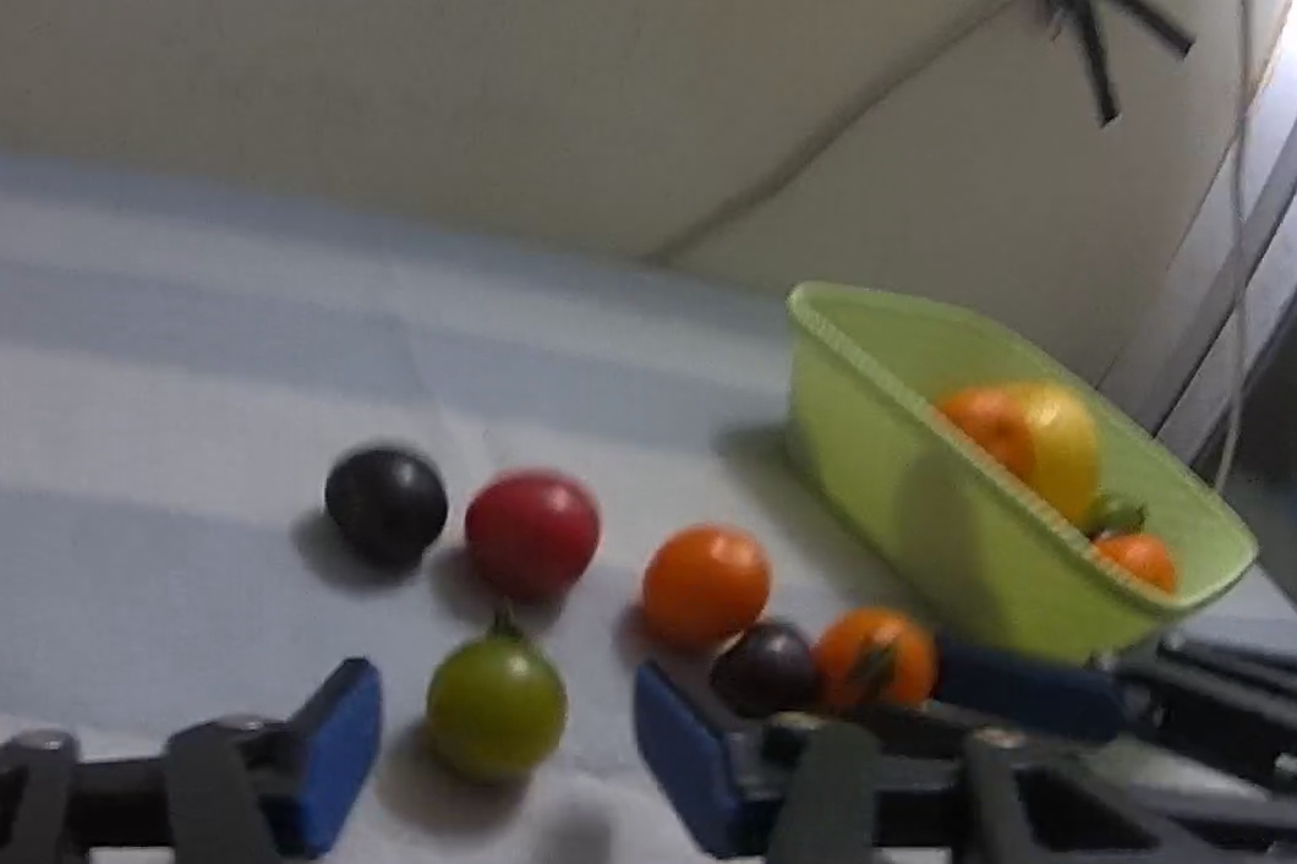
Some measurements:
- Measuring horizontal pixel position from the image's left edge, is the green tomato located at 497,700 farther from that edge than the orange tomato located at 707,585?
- no
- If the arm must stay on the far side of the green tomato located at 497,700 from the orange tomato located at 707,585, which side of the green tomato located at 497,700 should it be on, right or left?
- left
